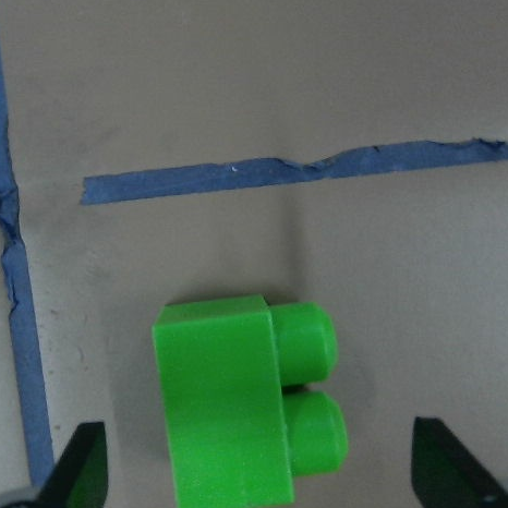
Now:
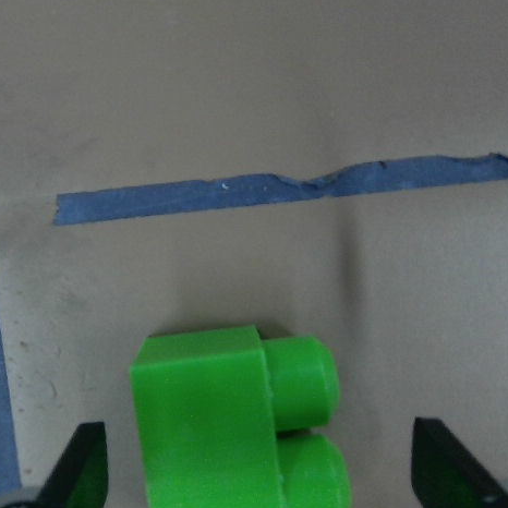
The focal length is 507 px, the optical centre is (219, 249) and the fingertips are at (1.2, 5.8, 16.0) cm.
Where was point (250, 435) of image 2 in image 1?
[258, 387]
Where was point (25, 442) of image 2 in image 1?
[55, 400]
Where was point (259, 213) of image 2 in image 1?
[265, 193]
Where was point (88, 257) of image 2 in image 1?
[112, 234]
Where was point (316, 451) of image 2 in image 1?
[317, 405]
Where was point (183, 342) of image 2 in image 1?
[198, 309]
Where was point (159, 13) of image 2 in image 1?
[175, 14]
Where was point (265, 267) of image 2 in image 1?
[271, 242]
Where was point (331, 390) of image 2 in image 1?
[330, 350]
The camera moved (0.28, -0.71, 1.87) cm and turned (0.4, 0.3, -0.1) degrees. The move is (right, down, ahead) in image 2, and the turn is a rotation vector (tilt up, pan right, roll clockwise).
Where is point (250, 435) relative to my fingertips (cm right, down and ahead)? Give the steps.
In image 1: (258, 387)
Lens distortion: small
With the camera's turn undone = (258, 387) rotated by (-0.4, -0.3, 0.1) degrees = (255, 391)
Shift in y = 391 - 435 = -44 px
Pixels from centre = 391 - 249 = 142 px
Depth = (focal length · move down - pixels from centre · move ahead) / shift = (507 · (-0.71) - 142 · 1.87) / (-44) = (-359.97 - 265.54) / (-44) = -625.51 / (-44) = 14.2 cm
Right of the camera = (x - centre x) · depth / focal length = (250 - 219) · 14.2 / 507 = 0.9 cm
Down from the camera = (y - centre y) · depth / focal length = (435 - 249) · 14.2 / 507 = 5.2 cm
From the fingertips = (right, down, depth) - fingertips = (0.9, 5.2, 14.2) - (1.2, 5.8, 16.0) = (-0.3, -0.6, -1.8) cm
Between the fingers? yes
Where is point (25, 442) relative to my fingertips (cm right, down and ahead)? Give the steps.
In image 1: (55, 400)
Lens distortion: small
With the camera's turn undone = (55, 400) rotated by (-0.4, -0.3, 0.1) degrees = (51, 404)
Shift in y = 404 - 442 = -38 px
Pixels from centre = 404 - 249 = 155 px
Depth = (focal length · move down - pixels from centre · move ahead) / shift = (507 · (-0.71) - 155 · 1.87) / (-38) = (-359.97 - 289.85) / (-38) = -649.82 / (-38) = 17.1 cm
Right of the camera = (x - centre x) · depth / focal length = (25 - 219) · 17.1 / 507 = -6.5 cm
Down from the camera = (y - centre y) · depth / focal length = (442 - 249) · 17.1 / 507 = 6.5 cm
From the fingertips = (right, down, depth) - fingertips = (-6.5, 6.5, 17.1) - (1.2, 5.8, 16.0) = (-7.7, 0.7, 1.1) cm
Between the fingers? no
